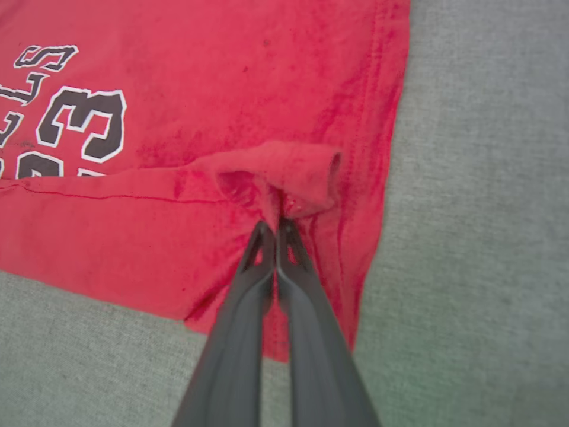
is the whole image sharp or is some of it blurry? The cloth and the surface are fairly sharp, but the nearest part of the gripper at the bottom is blurry.
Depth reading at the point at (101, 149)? The camera is 16.2 cm from the point at (101, 149).
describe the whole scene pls A red piece of cloth, possibly a jersey, covers much of the upper left of a grey woven-looking surface, with white-and-black characters printed near the left edge. A dark two-fingered gripper reaches in from the bottom and has a raised fold of the cloth between its tips. The right side of the view is mostly bare grey surface.
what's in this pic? A dark gripper is pinching a fold of red fabric with black and white lettering, which lies on a grey textured surface.
